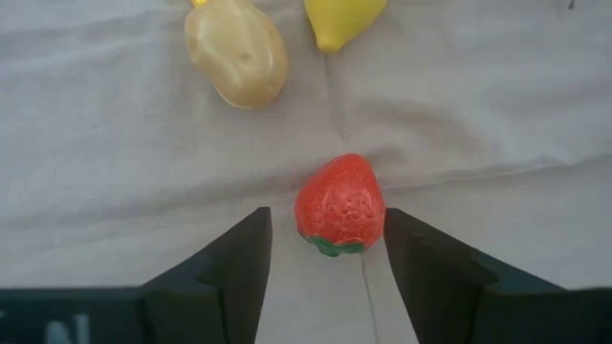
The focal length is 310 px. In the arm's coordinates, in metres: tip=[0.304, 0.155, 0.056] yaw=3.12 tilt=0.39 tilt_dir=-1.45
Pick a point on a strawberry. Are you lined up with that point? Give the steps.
Strawberry: at (341, 204)
Where the gripper would land: (331, 214)
Offset right in the picture ≈ 0.005 m
Offset up in the picture ≈ 0.004 m
Picture right, in the arm's axes = (cos(yaw), sin(yaw)) = (cos(3.12), sin(3.12)) = (-1.000, 0.022)
Picture up, in the arm's axes = (-sin(yaw), cos(yaw)) = (-0.022, -1.000)
Move = offset right × picture right + offset up × picture up = 0.005 × (-1.000, 0.022) + 0.004 × (-0.022, -1.000) = (-0.005, -0.004) m
New position = tip + move = (0.304, 0.155) + (-0.005, -0.004) = (0.299, 0.151) m
Distance to move = √((-0.005)² + (-0.004)²) = 0.006 m
Lined up (within 0.02 m)? 0.006 < 0.02, so yes
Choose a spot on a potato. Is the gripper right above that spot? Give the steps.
Potato: at (236, 52)
Where the gripper would land: (331, 214)
Offset right in the picture ≈ -0.045 m
Offset up in the picture ≈ 0.075 m
Picture right, in the arm's axes = (cos(yaw), sin(yaw)) = (cos(3.12), sin(3.12)) = (-1.000, 0.022)
Picture up, in the arm's axes = (-sin(yaw), cos(yaw)) = (-0.022, -1.000)
Move = offset right × picture right + offset up × picture up = -0.045 × (-1.000, 0.022) + 0.075 × (-0.022, -1.000) = (0.043, -0.076) m
New position = tip + move = (0.304, 0.155) + (0.043, -0.076) = (0.347, 0.079) m
Distance to move = √(0.043² + (-0.076)²) = 0.087 m
Lined up (within 0.02 m)? 0.087 ≥ 0.02, so no
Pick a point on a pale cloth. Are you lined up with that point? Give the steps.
Pale cloth: at (116, 162)
Where the gripper would land: (331, 214)
Offset right in the picture ≈ -0.124 m
Offset up in the picture ≈ 0.025 m
Picture right, in the arm's axes = (cos(yaw), sin(yaw)) = (cos(3.12), sin(3.12)) = (-1.000, 0.022)
Picture up, in the arm's axes = (-sin(yaw), cos(yaw)) = (-0.022, -1.000)
Move = offset right × picture right + offset up × picture up = -0.124 × (-1.000, 0.022) + 0.025 × (-0.022, -1.000) = (0.123, -0.028) m
New position = tip + move = (0.304, 0.155) + (0.123, -0.028) = (0.427, 0.127) m
Distance to move = √(0.123² + (-0.028)²) = 0.126 m
Lined up (within 0.02 m)? 0.126 ≥ 0.02, so no
